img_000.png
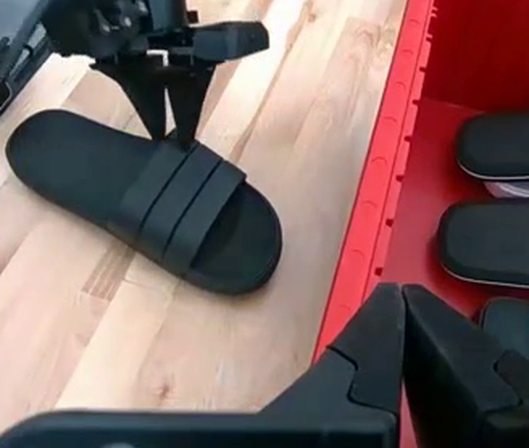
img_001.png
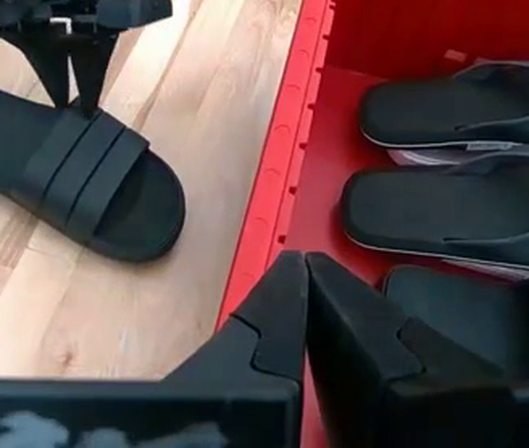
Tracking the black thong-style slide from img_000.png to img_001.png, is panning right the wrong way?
yes

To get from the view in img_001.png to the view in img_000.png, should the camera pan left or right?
left

